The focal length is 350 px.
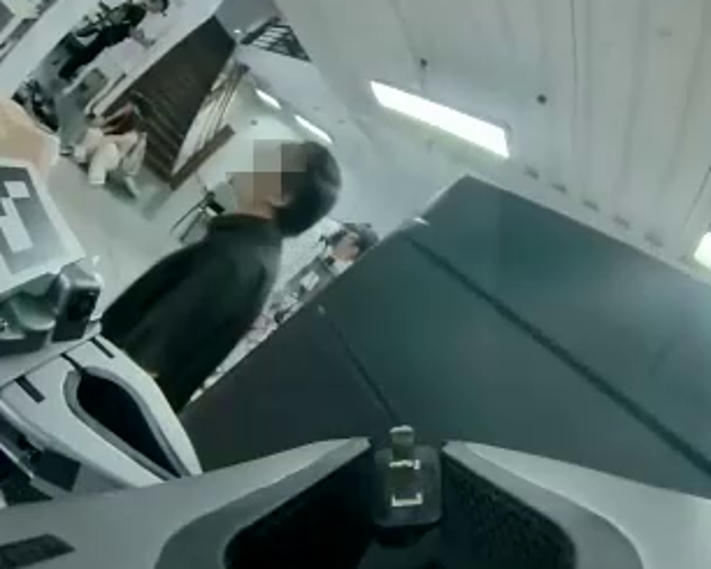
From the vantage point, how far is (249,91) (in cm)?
618.6

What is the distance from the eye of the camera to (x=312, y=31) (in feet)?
10.051

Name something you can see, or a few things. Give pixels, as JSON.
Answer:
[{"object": "cable", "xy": [403, 479]}]

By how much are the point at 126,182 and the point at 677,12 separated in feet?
14.514

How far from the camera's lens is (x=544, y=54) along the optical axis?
136.4cm

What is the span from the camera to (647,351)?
0.178m

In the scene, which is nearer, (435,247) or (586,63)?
(435,247)

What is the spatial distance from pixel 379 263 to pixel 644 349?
0.254 meters

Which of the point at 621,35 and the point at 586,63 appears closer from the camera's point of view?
the point at 621,35

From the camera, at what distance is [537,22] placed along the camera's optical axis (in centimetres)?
124.8

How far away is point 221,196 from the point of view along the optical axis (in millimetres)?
4265

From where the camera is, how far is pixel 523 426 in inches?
7.61

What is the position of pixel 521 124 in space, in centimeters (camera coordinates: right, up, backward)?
(102.2, 101.6, -192.9)

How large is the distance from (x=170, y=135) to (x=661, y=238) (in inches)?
253.68

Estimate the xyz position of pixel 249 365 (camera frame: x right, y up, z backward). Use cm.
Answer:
(-11.4, -8.7, -37.5)

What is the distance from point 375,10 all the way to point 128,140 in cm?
262.5

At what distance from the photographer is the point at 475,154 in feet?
8.520
